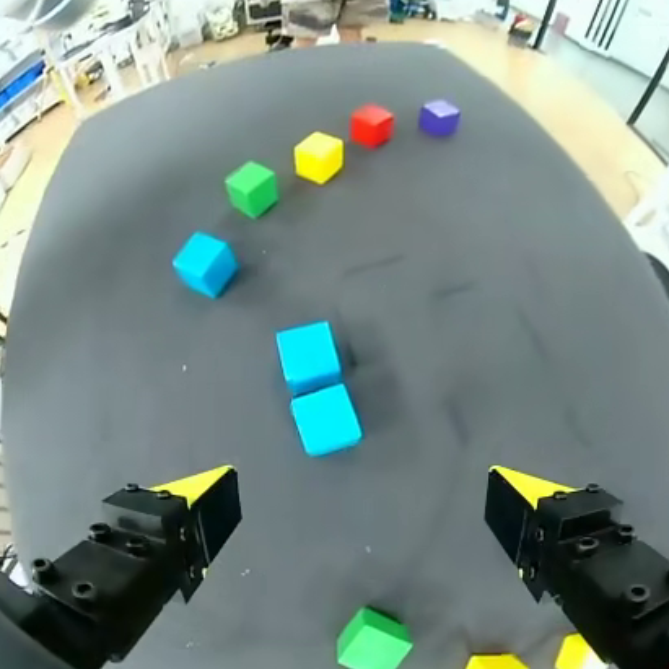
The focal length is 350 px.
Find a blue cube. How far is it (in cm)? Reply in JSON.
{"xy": [326, 419], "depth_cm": 17.3}
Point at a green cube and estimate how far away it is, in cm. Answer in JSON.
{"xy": [254, 183], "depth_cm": 22.9}
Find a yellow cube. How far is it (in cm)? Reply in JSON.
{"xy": [319, 152], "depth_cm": 24.7}
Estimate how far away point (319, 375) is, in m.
0.183
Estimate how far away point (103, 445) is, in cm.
17.8
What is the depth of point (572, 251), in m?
0.272
